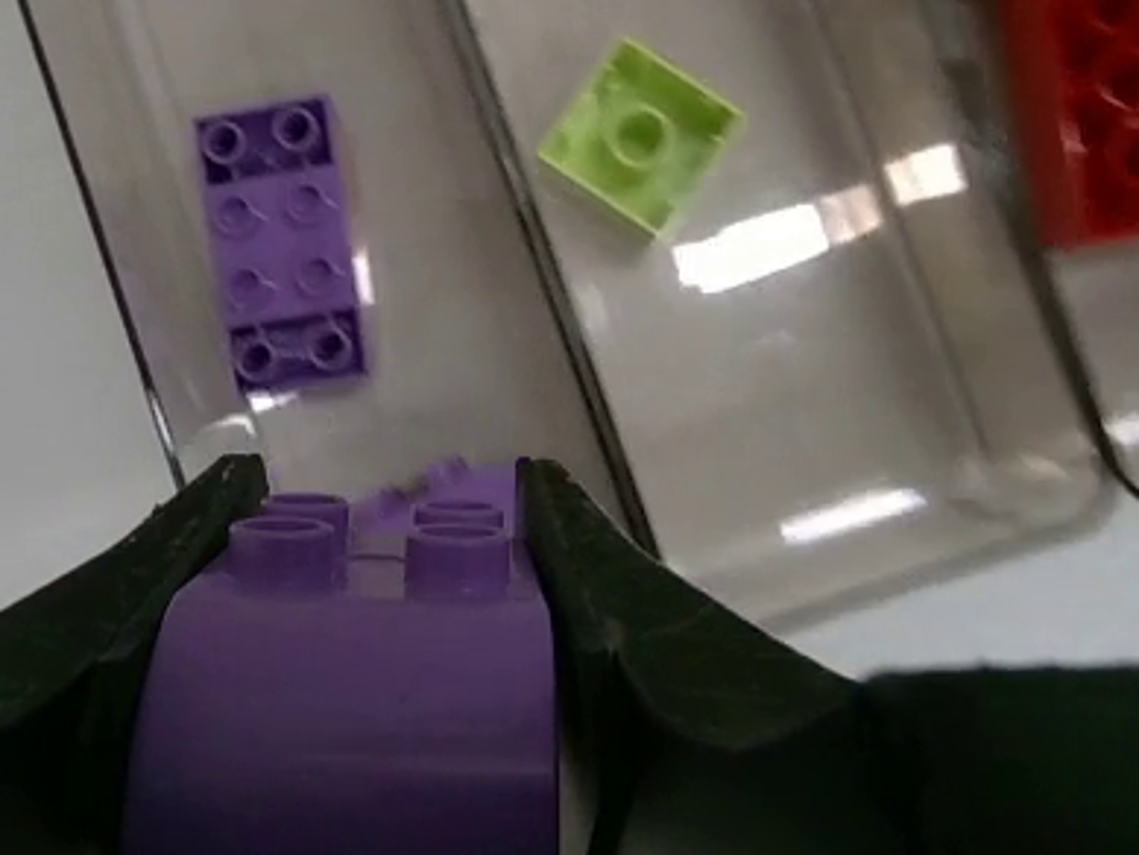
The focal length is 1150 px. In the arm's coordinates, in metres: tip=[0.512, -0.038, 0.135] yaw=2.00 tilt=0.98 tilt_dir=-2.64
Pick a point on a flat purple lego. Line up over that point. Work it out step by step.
Flat purple lego: pixel (276, 238)
Going straight down, the gripper lands at: (385, 480)
Gap right in the picture ≈ -0.038 m
Gap up in the picture ≈ 0.050 m
Picture right, in the arm's axes = (cos(yaw), sin(yaw)) = (cos(2.00), sin(2.00)) = (-0.416, 0.909)
Picture up, in the arm's axes = (-sin(yaw), cos(yaw)) = (-0.909, -0.416)
Move = gap right · picture right + gap up · picture up = -0.038 · (-0.416, 0.909) + 0.050 · (-0.909, -0.416) = (-0.030, -0.055) m
New position = tip + move = (0.512, -0.038) + (-0.030, -0.055) = (0.482, -0.093) m
Distance to move = √((-0.030)² + (-0.055)²) = 0.063 m
Lined up before moving (within 0.02 m)? 0.063 ≥ 0.02, so no
